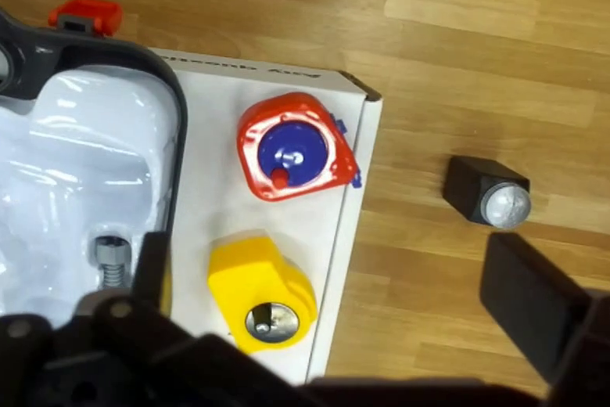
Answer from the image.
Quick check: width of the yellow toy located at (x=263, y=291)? 5.0 cm
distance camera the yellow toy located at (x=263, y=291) 31.5 cm
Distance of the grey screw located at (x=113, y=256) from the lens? 29.0 cm
